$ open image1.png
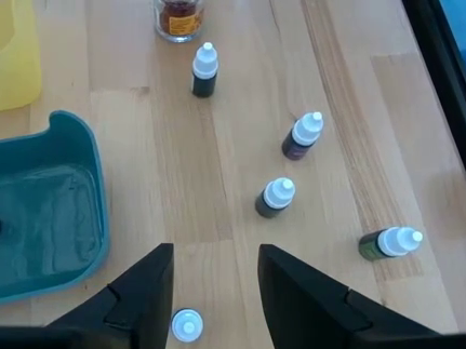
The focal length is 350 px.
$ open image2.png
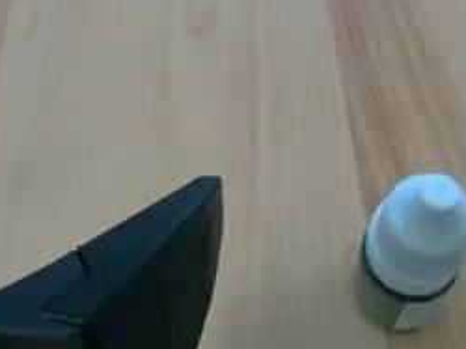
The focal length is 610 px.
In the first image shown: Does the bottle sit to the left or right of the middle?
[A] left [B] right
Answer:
[B] right
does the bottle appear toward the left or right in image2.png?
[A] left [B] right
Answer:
[B] right
